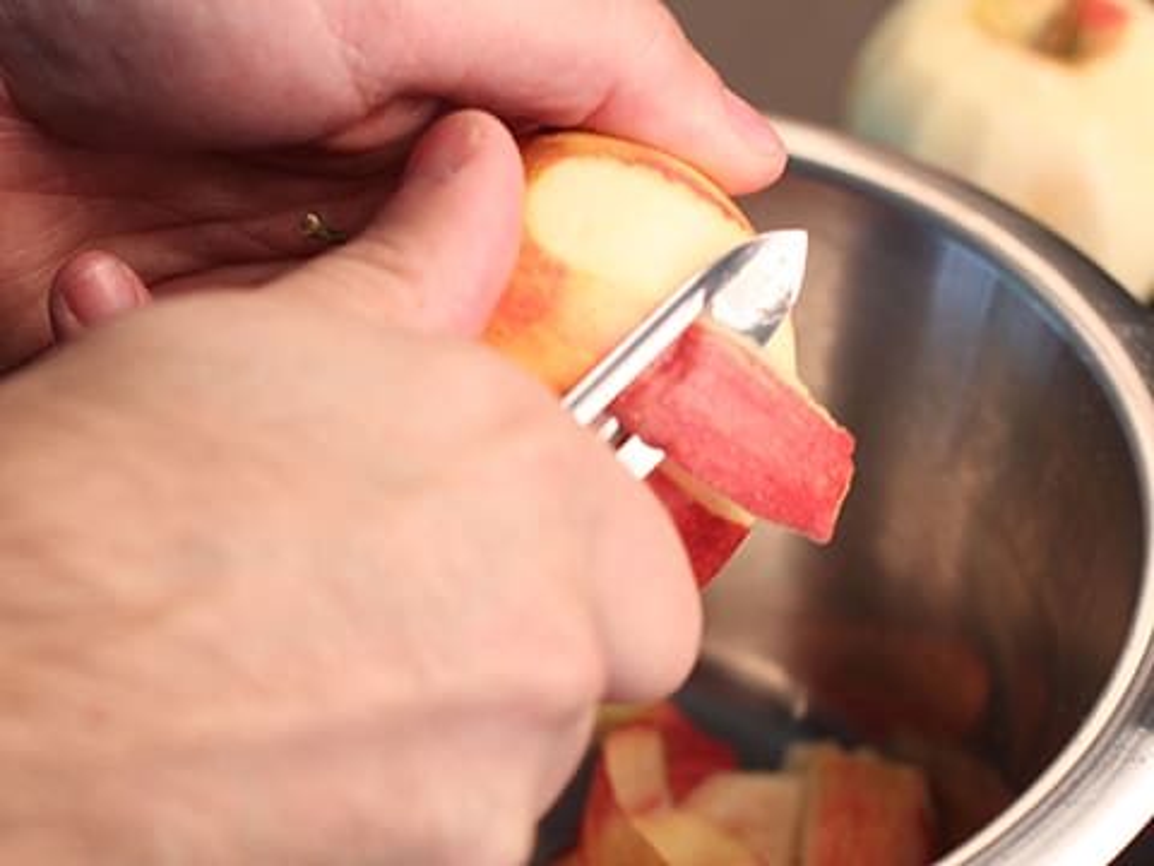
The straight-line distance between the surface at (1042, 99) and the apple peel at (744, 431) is 20 centimeters.
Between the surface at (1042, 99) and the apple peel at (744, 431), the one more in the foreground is the apple peel at (744, 431).
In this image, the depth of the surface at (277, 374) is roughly 38 centimeters.
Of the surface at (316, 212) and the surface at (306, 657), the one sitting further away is the surface at (316, 212).
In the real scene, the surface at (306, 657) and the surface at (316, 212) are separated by 18 centimeters, point to point.
